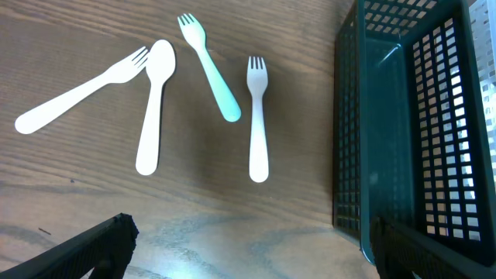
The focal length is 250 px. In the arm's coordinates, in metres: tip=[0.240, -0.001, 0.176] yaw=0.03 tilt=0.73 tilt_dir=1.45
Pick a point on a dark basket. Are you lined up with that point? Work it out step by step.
Dark basket: at (412, 170)
Spot straight below the gripper: (225, 214)
Gap right in the picture ≈ 0.229 m
Gap up in the picture ≈ 0.053 m
Picture right, in the arm's axes = (cos(yaw), sin(yaw)) = (cos(0.03), sin(0.03)) = (1.000, 0.030)
Picture up, in the arm's axes = (-sin(yaw), cos(yaw)) = (-0.030, 1.000)
Move = gap right × picture right + gap up × picture up = 0.229 × (1.000, 0.030) + 0.053 × (-0.030, 1.000) = (0.227, 0.060) m
New position = tip + move = (0.240, -0.001) + (0.227, 0.060) = (0.467, 0.059) m
Length of the move = √(0.227² + 0.060²) = 0.235 m
Lined up (within 0.02 m)? 0.235 ≥ 0.02, so no
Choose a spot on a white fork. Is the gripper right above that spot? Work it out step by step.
White fork: at (257, 78)
Spot straight below the gripper: (225, 214)
Gap right in the picture ≈ 0.034 m
Gap up in the picture ≈ 0.163 m
Picture right, in the arm's axes = (cos(yaw), sin(yaw)) = (cos(0.03), sin(0.03)) = (1.000, 0.030)
Picture up, in the arm's axes = (-sin(yaw), cos(yaw)) = (-0.030, 1.000)
Move = gap right × picture right + gap up × picture up = 0.034 × (1.000, 0.030) + 0.163 × (-0.030, 1.000) = (0.029, 0.164) m
New position = tip + move = (0.240, -0.001) + (0.029, 0.164) = (0.269, 0.163) m
Length of the move = √(0.029² + 0.164²) = 0.167 m
Lined up (within 0.02 m)? 0.167 ≥ 0.02, so no
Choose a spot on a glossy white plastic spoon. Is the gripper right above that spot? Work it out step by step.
Glossy white plastic spoon: at (160, 63)
Spot straight below the gripper: (225, 214)
Gap right in the picture ≈ -0.085 m
Gap up in the picture ≈ 0.176 m
Picture right, in the arm's axes = (cos(yaw), sin(yaw)) = (cos(0.03), sin(0.03)) = (1.000, 0.030)
Picture up, in the arm's axes = (-sin(yaw), cos(yaw)) = (-0.030, 1.000)
Move = gap right × picture right + gap up × picture up = -0.085 × (1.000, 0.030) + 0.176 × (-0.030, 1.000) = (-0.090, 0.173) m
New position = tip + move = (0.240, -0.001) + (-0.090, 0.173) = (0.150, 0.172) m
Length of the move = √((-0.090)² + 0.173²) = 0.195 m
Lined up (within 0.02 m)? 0.195 ≥ 0.02, so no
